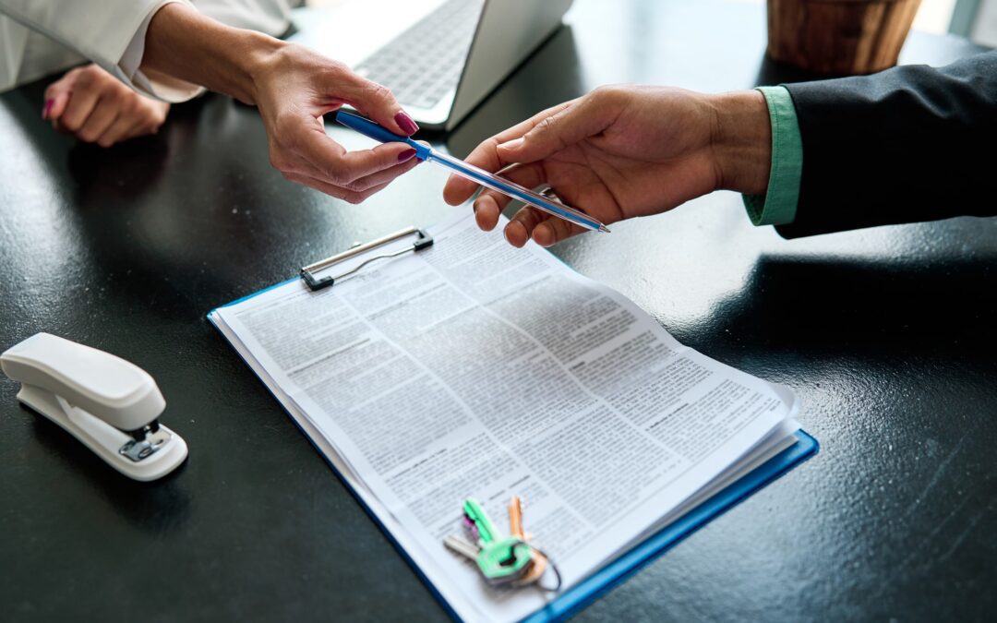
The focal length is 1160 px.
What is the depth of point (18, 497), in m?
0.534
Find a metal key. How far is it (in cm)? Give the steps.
Position in the image: (497, 548)
Opposite edges: (465, 500), (518, 580)
Size in the image = √((518 - 465)² + (580 - 500)²) = 96 px
Real size ≈ 3.9 cm
Distance = focal length × real size / size in the image = 1160 × 3.9 / 96 = 47.1 cm
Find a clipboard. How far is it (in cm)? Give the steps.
Position in the image: (606, 571)
Opposite edges: (233, 302), (686, 536)
Size in the image = √((686 - 233)² + (536 - 302)²) = 510 px
Real size ≈ 22.2 cm
Distance = focal length × real size / size in the image = 1160 × 22.2 / 510 = 50.5 cm
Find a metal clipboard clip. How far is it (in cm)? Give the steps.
Position in the image: (359, 250)
Opposite edges: (302, 278), (426, 233)
Size in the image = √((426 - 302)² + (278 - 233)²) = 132 px
Real size ≈ 7.5 cm
Distance = focal length × real size / size in the image = 1160 × 7.5 / 132 = 65.9 cm
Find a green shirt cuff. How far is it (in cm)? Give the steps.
Position in the image: (781, 163)
Opposite edges: (774, 224), (785, 88)
Size in the image = √((785 - 774)² + (224 - 88)²) = 136 px
Real size ≈ 7.6 cm
Distance = focal length × real size / size in the image = 1160 × 7.6 / 136 = 64.8 cm
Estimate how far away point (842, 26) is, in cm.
82.3
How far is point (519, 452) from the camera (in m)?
0.530
